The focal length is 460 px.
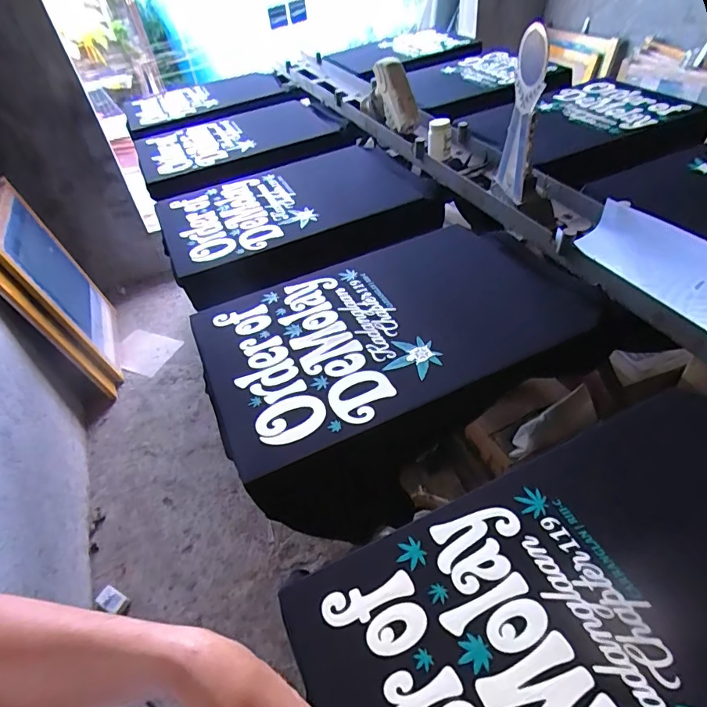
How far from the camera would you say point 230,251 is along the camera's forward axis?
1.076 m

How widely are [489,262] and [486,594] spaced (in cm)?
69.7

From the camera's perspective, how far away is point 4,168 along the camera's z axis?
1.868 m

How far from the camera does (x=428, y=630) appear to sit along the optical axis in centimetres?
48.2

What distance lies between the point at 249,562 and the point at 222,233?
3.200 ft

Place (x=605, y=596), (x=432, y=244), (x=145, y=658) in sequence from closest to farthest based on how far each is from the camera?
(x=145, y=658), (x=605, y=596), (x=432, y=244)

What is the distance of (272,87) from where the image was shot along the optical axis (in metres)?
1.992

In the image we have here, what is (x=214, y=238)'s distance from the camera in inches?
43.21

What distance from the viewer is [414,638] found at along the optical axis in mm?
479

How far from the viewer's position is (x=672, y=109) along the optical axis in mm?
1452

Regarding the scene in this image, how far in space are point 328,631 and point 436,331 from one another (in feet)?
2.108

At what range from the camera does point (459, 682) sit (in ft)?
1.475

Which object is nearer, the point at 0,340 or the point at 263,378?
the point at 263,378

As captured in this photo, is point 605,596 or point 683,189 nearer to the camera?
point 605,596

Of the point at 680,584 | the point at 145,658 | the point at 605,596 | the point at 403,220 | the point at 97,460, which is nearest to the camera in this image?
the point at 145,658

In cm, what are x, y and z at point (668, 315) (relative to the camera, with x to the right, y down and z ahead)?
(51.2, -6.2, 75.4)

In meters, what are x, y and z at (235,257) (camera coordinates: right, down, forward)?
(-0.269, -0.218, 1.052)

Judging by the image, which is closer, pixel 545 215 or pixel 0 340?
pixel 545 215

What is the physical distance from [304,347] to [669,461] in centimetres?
60.5

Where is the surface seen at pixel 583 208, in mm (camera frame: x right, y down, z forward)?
(515, -326, 1041)

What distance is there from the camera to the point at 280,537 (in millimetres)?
1453

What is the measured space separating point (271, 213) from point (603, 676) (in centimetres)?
108.0

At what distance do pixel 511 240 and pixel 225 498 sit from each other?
1.210m
